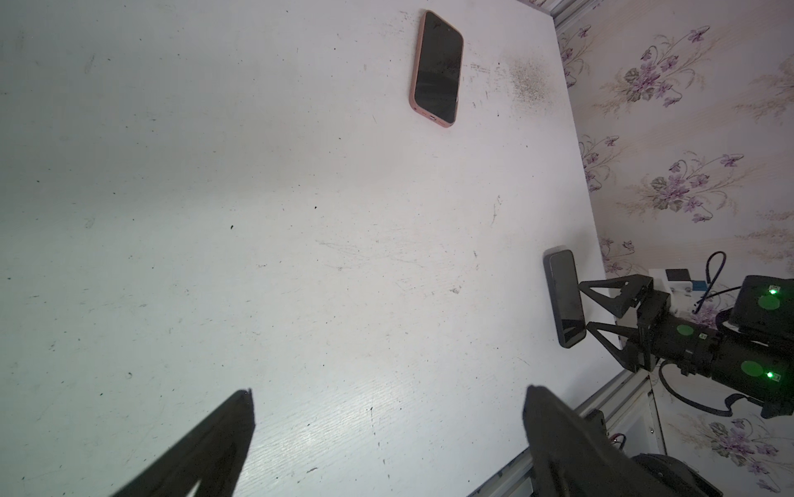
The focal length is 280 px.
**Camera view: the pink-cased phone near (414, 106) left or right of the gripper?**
Right

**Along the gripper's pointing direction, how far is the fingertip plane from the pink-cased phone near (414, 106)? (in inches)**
13.8 in

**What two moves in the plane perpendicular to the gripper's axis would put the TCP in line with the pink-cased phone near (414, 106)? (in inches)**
Right: 1.4 in; up: 3.0 in

